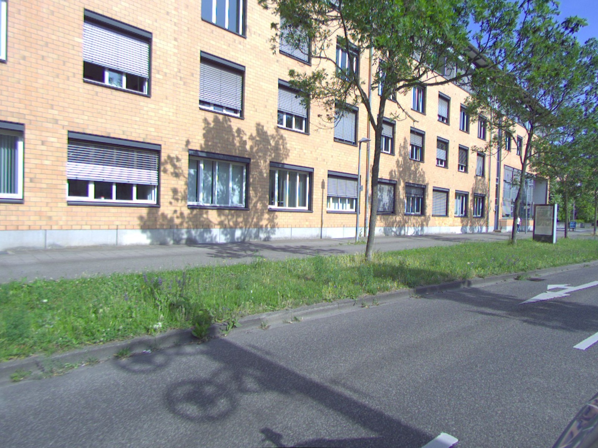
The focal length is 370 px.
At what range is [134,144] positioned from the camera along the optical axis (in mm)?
12007

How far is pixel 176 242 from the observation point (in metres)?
13.0

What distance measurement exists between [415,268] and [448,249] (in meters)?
5.78

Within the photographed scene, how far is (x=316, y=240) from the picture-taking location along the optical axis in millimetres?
16260

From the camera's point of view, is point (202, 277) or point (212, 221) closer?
point (202, 277)

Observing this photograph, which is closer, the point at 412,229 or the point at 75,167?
the point at 75,167

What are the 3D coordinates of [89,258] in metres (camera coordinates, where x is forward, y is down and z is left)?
(8.93, 0.79, 5.04)

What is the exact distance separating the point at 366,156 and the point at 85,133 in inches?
547

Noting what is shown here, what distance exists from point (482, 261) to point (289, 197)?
371 inches

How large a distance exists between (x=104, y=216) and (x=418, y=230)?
19.5 m

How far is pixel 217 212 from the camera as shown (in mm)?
14206

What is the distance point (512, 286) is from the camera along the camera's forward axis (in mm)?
8513

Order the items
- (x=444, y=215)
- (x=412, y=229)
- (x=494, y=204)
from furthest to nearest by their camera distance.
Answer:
(x=494, y=204)
(x=444, y=215)
(x=412, y=229)

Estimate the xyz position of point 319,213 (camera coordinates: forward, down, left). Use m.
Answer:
(18.13, -0.48, -0.99)

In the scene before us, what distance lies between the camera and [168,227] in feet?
42.4

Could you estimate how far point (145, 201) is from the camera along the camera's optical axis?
12680 mm

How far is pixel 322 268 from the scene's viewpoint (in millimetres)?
8475

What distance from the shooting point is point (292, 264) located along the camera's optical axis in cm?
906

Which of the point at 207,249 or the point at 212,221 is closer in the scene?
the point at 207,249

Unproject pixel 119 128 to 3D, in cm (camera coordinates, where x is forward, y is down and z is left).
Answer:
(1165, -291, 564)

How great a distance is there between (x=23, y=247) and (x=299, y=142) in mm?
11065

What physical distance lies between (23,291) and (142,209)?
7255 mm

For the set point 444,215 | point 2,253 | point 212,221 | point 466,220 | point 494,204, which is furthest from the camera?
point 494,204
